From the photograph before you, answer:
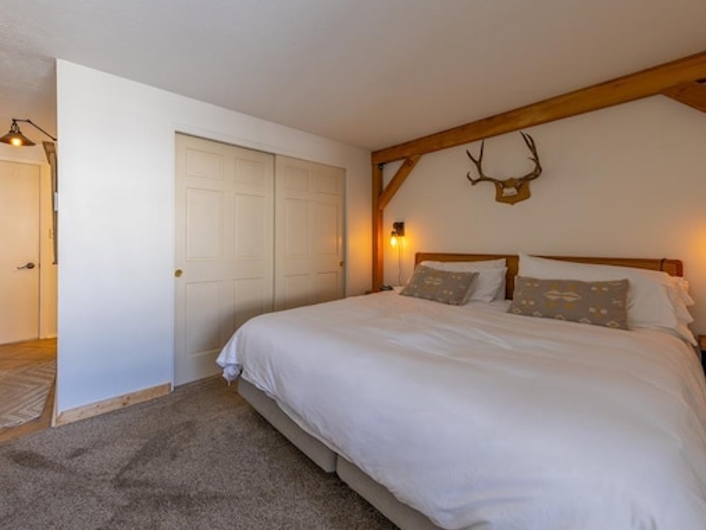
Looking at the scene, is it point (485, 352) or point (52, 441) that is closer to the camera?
point (485, 352)

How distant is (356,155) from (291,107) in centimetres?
143

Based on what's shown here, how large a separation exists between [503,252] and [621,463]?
265 cm

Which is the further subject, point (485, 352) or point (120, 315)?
point (120, 315)

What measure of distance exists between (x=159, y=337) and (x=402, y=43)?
2.78 m

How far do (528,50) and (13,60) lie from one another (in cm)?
338

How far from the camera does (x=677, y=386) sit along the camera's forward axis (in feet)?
4.36

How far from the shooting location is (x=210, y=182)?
9.73ft

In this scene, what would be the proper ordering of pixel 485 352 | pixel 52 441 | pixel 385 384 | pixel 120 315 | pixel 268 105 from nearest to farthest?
pixel 385 384
pixel 485 352
pixel 52 441
pixel 120 315
pixel 268 105

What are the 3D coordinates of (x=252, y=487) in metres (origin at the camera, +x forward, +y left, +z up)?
(1.61, 0.51, -1.11)

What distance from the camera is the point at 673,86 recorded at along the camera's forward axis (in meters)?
2.38

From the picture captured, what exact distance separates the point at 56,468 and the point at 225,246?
1947mm

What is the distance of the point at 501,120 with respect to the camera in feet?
10.5

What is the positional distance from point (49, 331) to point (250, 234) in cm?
309

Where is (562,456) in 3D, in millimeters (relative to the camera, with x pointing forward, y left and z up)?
(914, -552, -513)

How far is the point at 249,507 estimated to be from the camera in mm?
1492

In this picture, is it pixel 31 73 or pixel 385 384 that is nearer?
pixel 385 384

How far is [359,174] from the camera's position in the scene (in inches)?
170

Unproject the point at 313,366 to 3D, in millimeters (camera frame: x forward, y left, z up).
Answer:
(1608, 203, -500)

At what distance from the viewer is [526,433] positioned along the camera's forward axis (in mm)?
993

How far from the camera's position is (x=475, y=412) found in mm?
1099

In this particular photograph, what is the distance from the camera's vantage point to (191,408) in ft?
7.83

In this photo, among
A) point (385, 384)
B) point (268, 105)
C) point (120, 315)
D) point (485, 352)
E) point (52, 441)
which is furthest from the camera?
point (268, 105)
